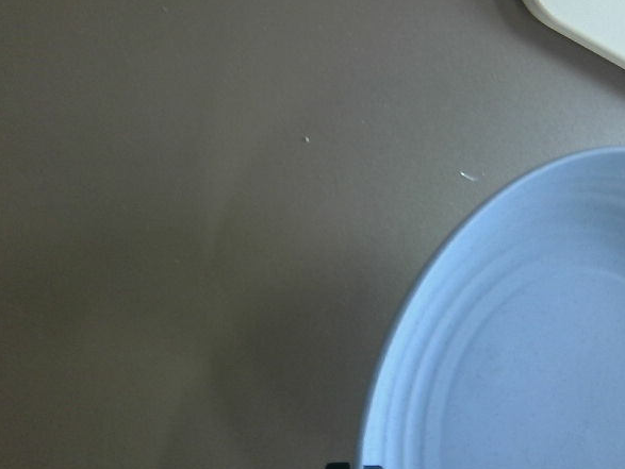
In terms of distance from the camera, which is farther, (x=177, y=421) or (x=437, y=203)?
(x=437, y=203)

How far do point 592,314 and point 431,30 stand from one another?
152 mm

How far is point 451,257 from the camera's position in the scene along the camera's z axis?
162 millimetres

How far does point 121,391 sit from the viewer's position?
19.1cm

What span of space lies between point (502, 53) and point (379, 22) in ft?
0.24

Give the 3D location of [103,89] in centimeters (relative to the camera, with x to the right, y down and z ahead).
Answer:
(-8.1, -5.6, 19.2)

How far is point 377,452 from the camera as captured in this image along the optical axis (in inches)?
6.22

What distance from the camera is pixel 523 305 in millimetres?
187

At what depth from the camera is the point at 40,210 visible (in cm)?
18.3

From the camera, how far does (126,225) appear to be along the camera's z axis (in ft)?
0.64

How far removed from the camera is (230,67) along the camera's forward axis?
20.9cm

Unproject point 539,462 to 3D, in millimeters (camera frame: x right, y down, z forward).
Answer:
(88, 88, 190)

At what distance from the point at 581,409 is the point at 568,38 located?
0.20 m

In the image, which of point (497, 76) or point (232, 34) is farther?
point (497, 76)

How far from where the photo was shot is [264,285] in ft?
0.70

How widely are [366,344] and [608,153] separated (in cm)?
12.5

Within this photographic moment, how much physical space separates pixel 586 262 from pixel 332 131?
0.389ft

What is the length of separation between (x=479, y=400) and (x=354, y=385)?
60 mm

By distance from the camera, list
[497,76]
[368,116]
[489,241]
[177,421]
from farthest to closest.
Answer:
[497,76] > [368,116] > [177,421] > [489,241]

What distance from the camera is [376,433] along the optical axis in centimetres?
15.8

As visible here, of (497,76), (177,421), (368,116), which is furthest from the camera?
(497,76)

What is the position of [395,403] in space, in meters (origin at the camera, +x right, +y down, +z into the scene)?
(0.028, 0.056, 0.165)

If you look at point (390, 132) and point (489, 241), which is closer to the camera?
point (489, 241)
